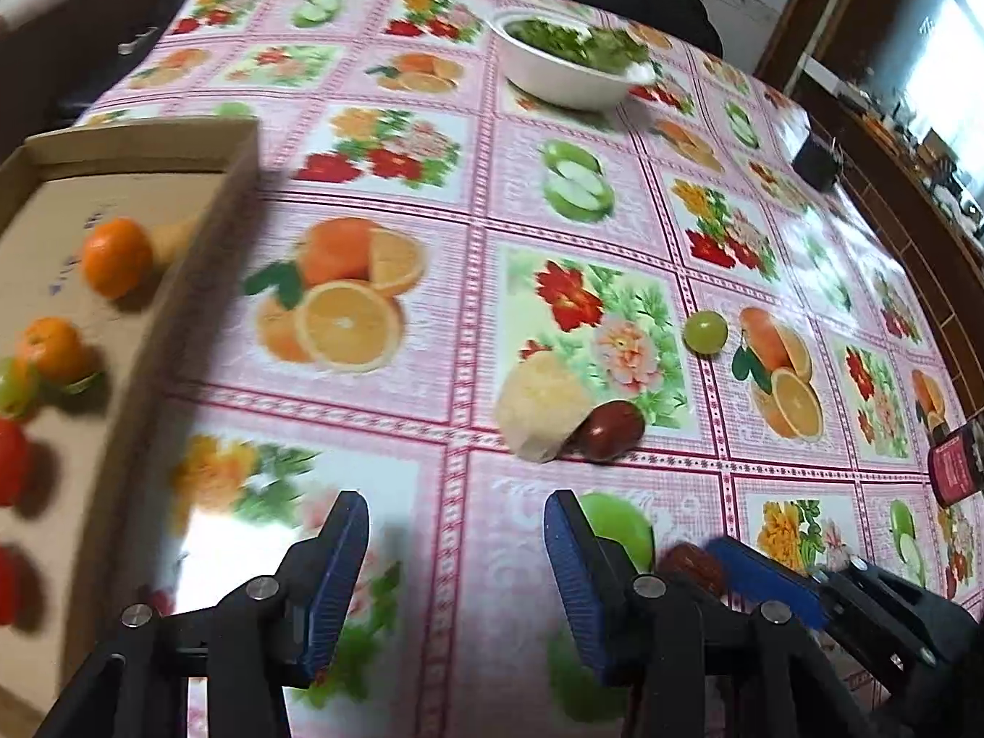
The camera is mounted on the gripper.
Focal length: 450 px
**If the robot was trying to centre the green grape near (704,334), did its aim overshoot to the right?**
no

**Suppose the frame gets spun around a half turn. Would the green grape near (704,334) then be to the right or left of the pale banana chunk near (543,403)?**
left

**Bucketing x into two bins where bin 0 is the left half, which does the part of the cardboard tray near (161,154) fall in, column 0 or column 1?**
column 0

